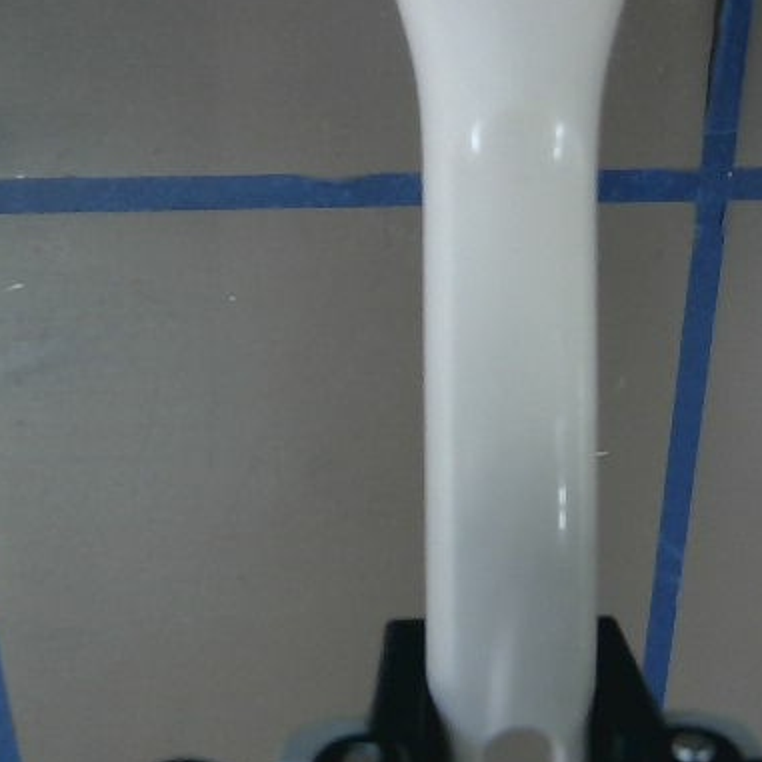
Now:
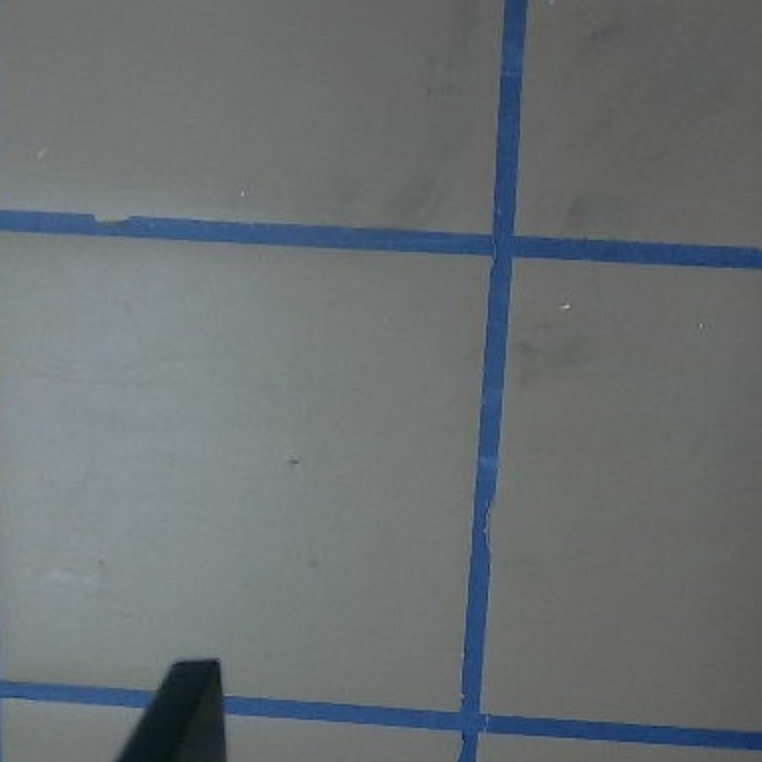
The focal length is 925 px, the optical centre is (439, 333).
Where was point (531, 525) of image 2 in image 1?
[40, 587]
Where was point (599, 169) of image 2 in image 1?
[17, 63]
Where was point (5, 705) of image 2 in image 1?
out of view
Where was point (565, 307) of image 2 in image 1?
[14, 286]
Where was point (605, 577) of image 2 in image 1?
[161, 641]
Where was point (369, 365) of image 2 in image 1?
out of view
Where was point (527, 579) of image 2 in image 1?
[52, 654]
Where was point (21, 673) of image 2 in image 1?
out of view
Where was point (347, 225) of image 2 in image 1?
out of view
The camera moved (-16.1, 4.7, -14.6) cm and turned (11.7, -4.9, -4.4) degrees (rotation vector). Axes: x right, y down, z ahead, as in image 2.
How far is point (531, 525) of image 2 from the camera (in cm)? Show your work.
Match in image 1: (40, 587)
Lens distortion: small
Corrected for the turn = (40, 587) rotated by (-11.7, 4.9, 4.4) degrees = (78, 761)
Shift in x = 78 - 531 = -453 px
Pixels from centre = 78 - 439 = -361 px
Depth = (focal length * move right - pixels from centre * move ahead) / shift = (925 * (-16.1) - (-361) * (-14.6)) / (-453) = (-14892.5 - 5270.6) / (-453) = -20163.1 / (-453) = 44.5 cm
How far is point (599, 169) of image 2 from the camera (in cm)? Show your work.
Match in image 1: (17, 63)
Lens distortion: small
Corrected for the turn = (17, 63) rotated by (-11.7, 4.9, 4.4) degrees = (137, 238)
Shift in x = 137 - 599 = -462 px
Pixels from centre = 137 - 439 = -302 px
Depth = (focal length * move right - pixels from centre * move ahead) / shift = (925 * (-16.1) - (-302) * (-14.6)) / (-462) = (-14892.5 - 4409.2) / (-462) = -19301.7 / (-462) = 41.8 cm
